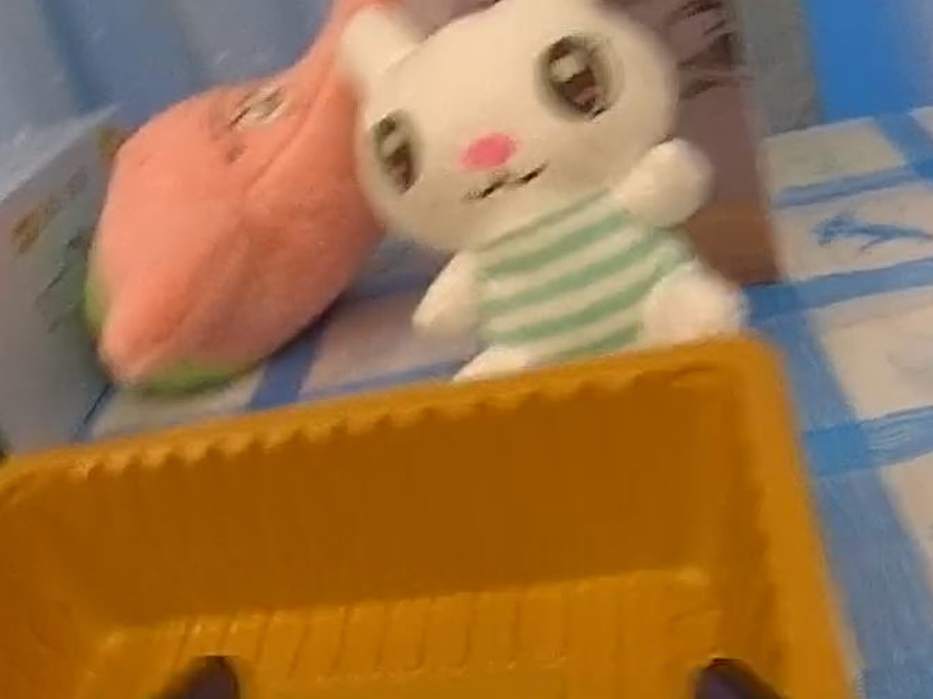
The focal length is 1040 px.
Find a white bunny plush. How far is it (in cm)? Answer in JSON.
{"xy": [523, 147], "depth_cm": 35.1}
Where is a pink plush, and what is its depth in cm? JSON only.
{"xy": [237, 223], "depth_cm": 45.9}
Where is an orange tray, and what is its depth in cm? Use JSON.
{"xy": [469, 599], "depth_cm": 33.0}
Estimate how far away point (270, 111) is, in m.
0.479
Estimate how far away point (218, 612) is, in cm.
35.2
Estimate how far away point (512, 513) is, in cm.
31.5
